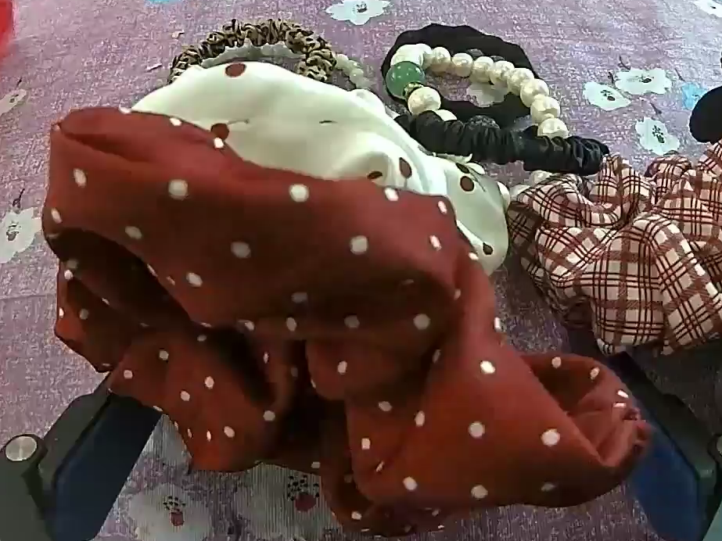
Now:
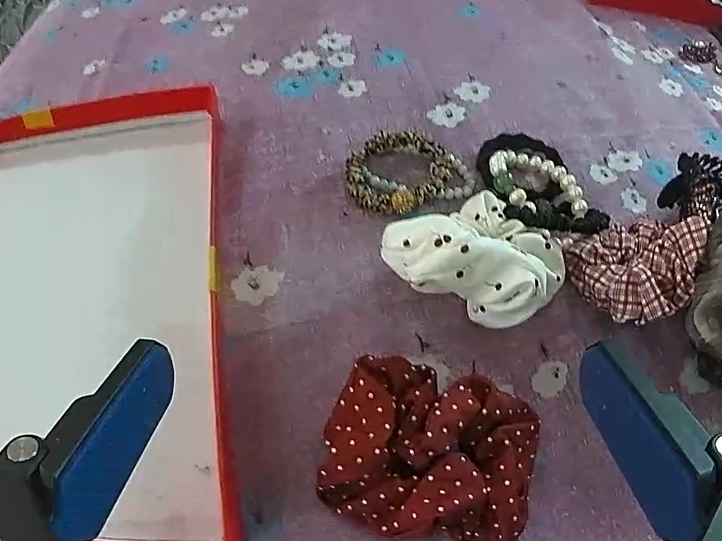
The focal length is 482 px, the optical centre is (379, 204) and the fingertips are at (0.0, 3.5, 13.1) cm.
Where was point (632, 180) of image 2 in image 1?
[655, 107]
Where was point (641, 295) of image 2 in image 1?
[659, 284]
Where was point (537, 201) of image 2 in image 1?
[468, 115]
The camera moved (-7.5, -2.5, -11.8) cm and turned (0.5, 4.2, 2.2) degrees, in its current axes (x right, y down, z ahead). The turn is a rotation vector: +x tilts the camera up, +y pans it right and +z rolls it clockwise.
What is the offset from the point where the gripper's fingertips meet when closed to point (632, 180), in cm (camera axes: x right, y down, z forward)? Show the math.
Same point in image 1: (655, 107)
Lens distortion: too large to triangulate
Estimated depth ≈ 29.5 cm
Right of the camera ≈ 17.2 cm
Down from the camera ≈ -1.6 cm
Offset = (right, down, depth) - fingertips = (17.2, -1.6, 29.5) - (0.0, 3.5, 13.1) = (17.2, -5.1, 16.4) cm
Is that point where the fingertips would close? no
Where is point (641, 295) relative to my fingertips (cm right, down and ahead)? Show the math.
Same point in image 1: (659, 284)
Lens distortion: too large to triangulate
Estimated depth ≈ 20.4 cm
Right of the camera ≈ 12.6 cm
Down from the camera ≈ 4.4 cm
Offset = (right, down, depth) - fingertips = (12.6, 4.4, 20.4) - (0.0, 3.5, 13.1) = (12.6, 0.9, 7.3) cm
Is that point where the fingertips would close? no
